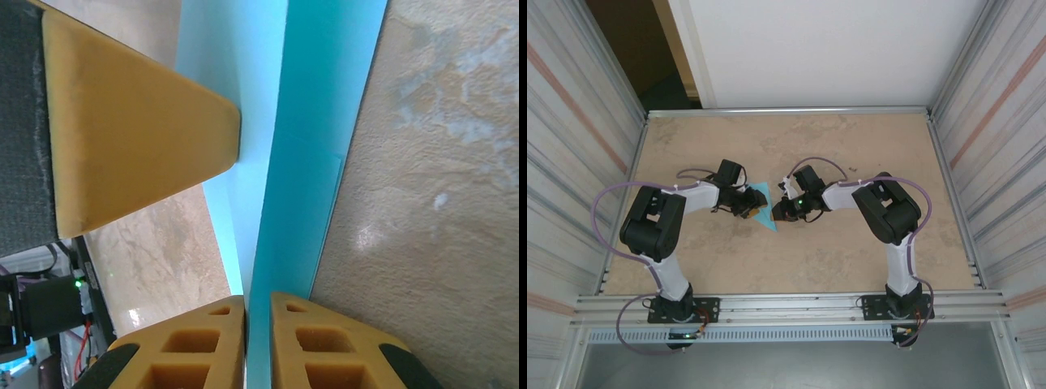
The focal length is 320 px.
alignment offset from the gripper axis to the paper at <312, 121> ... right: 1.2 cm, then up: 5.3 cm
fingertips to the paper at <312, 121> along approach axis ... 0.6 cm
